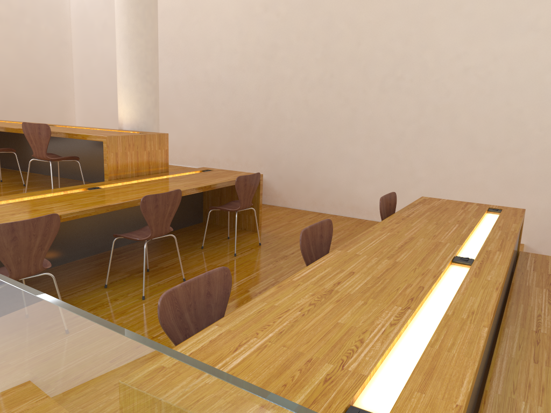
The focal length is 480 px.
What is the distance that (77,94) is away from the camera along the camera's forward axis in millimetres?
7838

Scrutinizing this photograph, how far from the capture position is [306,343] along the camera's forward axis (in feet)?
4.62

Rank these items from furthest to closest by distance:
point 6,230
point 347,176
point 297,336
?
point 347,176, point 6,230, point 297,336

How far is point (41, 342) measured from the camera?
4.23 feet

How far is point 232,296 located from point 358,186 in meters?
2.85

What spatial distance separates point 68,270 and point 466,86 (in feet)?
13.6

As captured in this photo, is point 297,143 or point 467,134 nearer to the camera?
point 467,134

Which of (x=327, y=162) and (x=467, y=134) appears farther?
(x=327, y=162)

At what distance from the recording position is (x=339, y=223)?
17.9 feet

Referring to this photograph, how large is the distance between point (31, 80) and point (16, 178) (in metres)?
2.53

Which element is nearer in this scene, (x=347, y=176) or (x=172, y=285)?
(x=172, y=285)

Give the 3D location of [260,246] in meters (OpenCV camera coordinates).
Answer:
(-0.14, 0.37, 4.46)

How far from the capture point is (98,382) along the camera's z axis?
116cm

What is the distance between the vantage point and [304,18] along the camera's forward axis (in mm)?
5664

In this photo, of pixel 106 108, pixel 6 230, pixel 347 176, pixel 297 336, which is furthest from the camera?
pixel 106 108

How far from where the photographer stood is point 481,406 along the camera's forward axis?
5.44 feet

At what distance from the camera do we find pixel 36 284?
132 inches

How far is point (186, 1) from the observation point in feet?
21.2

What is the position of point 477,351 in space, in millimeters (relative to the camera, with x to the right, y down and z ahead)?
(591, 426, 1395)

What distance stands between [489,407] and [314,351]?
0.75m

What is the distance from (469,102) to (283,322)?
13.7 feet

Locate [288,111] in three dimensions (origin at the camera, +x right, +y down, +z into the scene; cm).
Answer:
(16, -119, 597)

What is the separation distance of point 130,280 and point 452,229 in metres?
2.25
